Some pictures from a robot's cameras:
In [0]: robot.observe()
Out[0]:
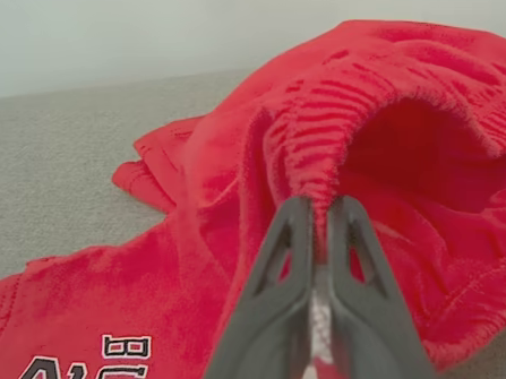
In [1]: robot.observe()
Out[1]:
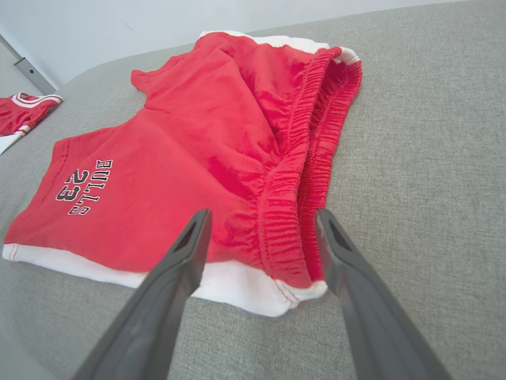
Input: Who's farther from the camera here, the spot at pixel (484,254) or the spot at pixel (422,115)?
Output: the spot at pixel (422,115)
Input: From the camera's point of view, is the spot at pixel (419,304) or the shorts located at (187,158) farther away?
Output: the shorts located at (187,158)
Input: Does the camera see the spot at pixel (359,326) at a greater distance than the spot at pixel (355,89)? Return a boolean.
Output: false
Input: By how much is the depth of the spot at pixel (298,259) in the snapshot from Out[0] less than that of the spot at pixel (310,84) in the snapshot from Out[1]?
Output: 4 in
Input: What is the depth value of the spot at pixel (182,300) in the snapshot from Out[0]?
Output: 9 in
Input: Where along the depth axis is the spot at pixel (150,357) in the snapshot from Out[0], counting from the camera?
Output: 9 in
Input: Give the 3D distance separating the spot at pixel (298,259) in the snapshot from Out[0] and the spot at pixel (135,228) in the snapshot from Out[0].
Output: 9 in
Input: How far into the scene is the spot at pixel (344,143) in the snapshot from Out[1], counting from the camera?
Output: 7 in
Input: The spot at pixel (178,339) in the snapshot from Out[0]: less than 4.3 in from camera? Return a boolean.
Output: false
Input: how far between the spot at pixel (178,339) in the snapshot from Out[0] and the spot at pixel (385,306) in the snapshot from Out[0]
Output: 6 in
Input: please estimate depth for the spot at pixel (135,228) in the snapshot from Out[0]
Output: 12 in
